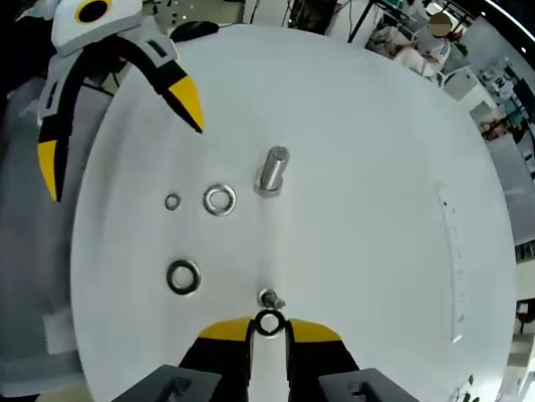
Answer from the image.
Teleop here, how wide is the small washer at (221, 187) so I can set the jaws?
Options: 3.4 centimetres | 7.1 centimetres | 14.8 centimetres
3.4 centimetres
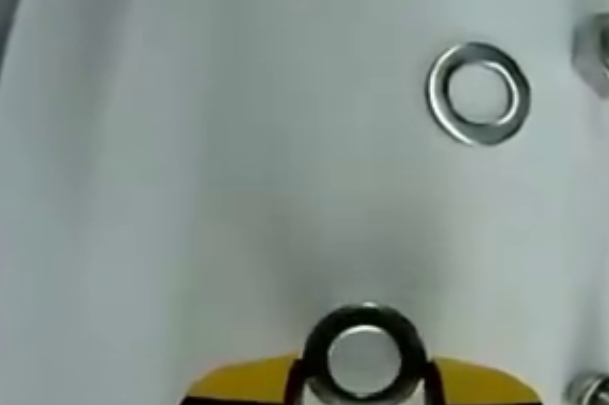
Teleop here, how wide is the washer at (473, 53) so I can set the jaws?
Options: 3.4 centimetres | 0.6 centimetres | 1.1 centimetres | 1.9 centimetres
3.4 centimetres
